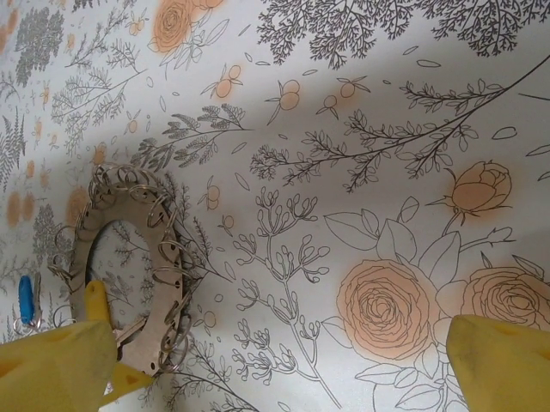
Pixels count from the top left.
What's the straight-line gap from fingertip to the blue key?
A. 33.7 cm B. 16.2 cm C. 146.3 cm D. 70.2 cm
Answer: A
